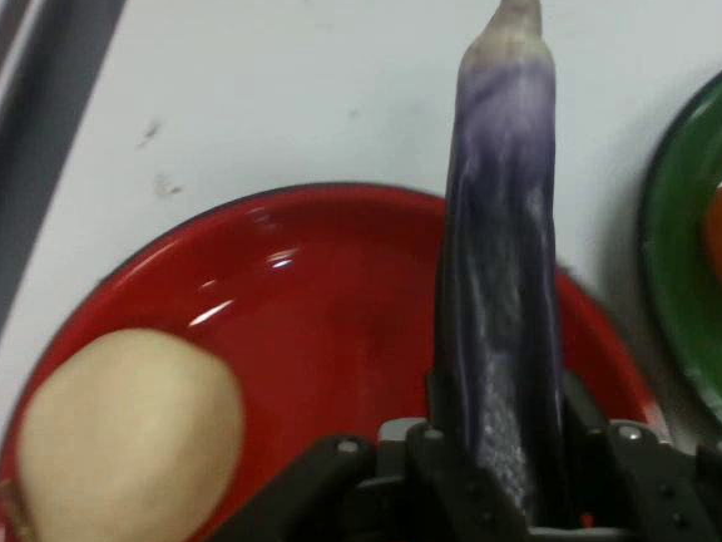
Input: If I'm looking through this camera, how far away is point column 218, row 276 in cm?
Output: I'd say 32 cm.
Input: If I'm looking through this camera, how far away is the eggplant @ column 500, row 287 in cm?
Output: I'd say 16 cm.
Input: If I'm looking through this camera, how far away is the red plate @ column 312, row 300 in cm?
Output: I'd say 32 cm.
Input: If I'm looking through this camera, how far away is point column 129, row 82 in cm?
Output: I'd say 40 cm.
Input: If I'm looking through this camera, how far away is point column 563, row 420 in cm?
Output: I'd say 15 cm.
